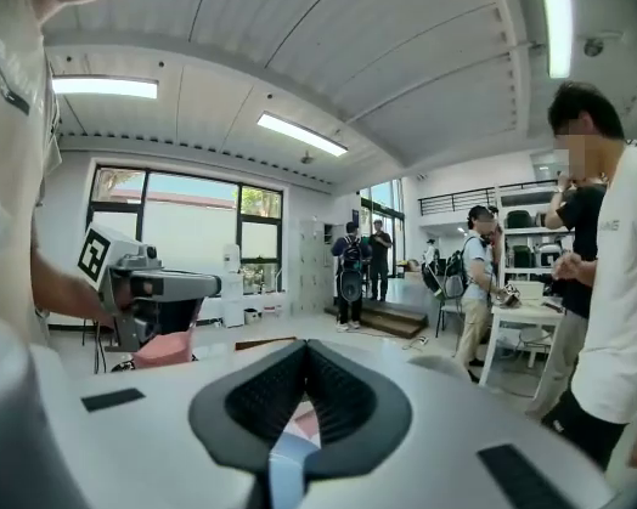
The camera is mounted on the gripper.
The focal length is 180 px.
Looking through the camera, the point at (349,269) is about 2753 millimetres away.
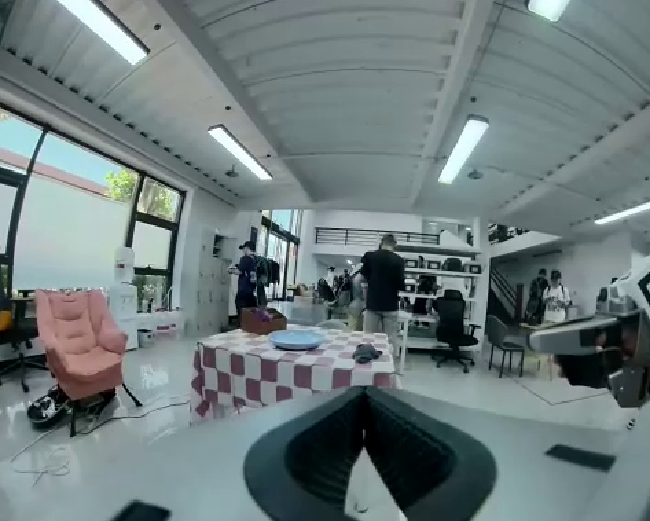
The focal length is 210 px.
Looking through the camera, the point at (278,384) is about 683 millimetres away.
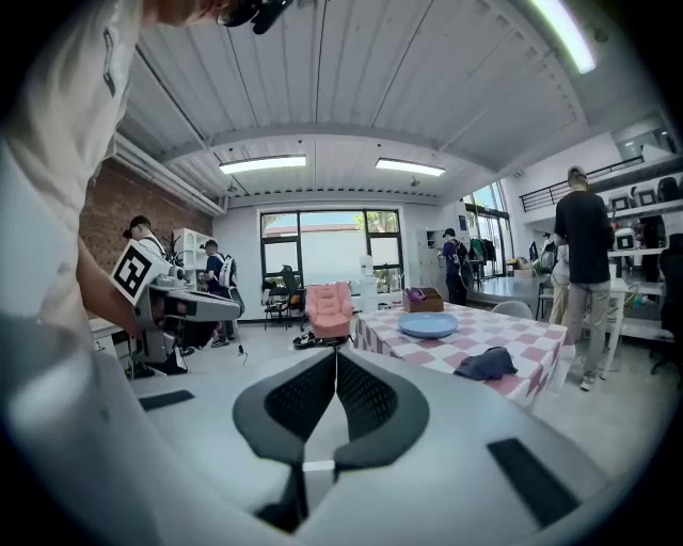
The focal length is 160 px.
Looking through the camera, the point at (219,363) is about 1630 millimetres away.
